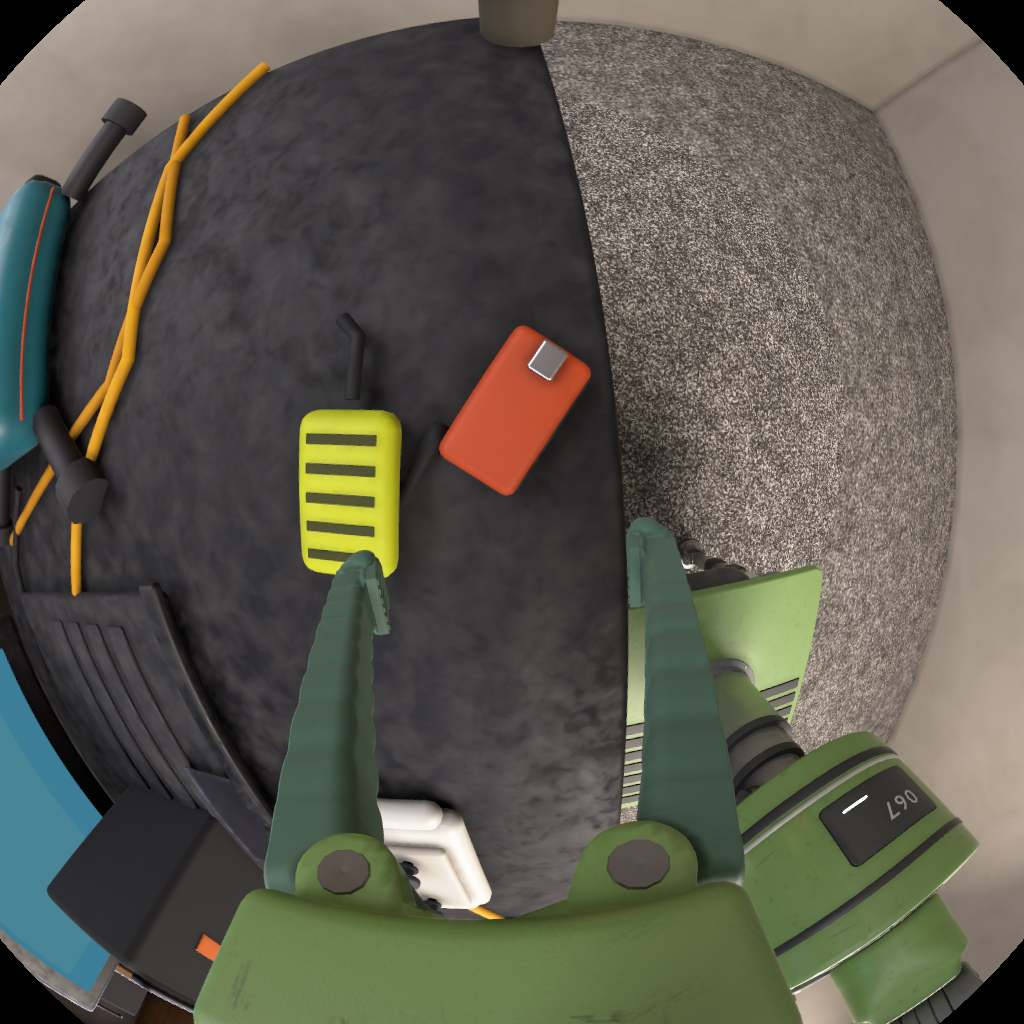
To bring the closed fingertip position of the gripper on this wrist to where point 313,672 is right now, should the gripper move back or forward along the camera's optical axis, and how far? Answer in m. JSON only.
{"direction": "back", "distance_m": 0.122}

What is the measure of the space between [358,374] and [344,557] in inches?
6.67

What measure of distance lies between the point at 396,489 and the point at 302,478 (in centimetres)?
9.1

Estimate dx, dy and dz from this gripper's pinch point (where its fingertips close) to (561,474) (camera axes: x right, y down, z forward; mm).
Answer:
(52, -68, 152)

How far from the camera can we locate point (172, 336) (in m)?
0.340

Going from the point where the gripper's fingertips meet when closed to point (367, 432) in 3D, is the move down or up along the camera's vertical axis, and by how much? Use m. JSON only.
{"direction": "up", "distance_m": 0.101}

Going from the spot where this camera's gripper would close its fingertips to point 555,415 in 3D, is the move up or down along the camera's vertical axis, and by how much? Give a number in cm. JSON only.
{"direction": "up", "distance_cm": 11.5}

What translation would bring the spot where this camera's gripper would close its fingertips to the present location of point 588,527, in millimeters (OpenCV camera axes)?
(80, -17, 163)

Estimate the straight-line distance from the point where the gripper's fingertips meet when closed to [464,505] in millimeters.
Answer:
167

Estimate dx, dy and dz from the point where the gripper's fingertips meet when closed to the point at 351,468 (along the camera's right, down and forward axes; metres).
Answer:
(-0.137, -0.071, 0.101)

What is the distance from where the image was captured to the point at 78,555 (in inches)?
15.11

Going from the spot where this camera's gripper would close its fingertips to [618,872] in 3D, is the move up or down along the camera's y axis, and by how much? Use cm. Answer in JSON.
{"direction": "down", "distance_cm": 1.9}

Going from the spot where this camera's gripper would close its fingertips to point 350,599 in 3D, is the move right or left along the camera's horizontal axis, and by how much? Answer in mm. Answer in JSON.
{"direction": "left", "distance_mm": 69}

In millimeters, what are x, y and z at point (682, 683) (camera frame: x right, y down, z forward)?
(42, 42, 87)

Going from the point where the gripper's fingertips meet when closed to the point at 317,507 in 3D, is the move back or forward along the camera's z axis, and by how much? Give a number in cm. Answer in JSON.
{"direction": "forward", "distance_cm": 11.0}

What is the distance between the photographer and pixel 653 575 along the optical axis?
15.7 cm

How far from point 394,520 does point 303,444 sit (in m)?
0.112

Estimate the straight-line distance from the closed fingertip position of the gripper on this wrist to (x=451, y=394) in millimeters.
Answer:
204

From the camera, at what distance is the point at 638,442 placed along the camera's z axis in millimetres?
1109

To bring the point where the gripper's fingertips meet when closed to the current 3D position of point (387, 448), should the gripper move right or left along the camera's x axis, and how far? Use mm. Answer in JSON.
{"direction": "left", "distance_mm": 104}
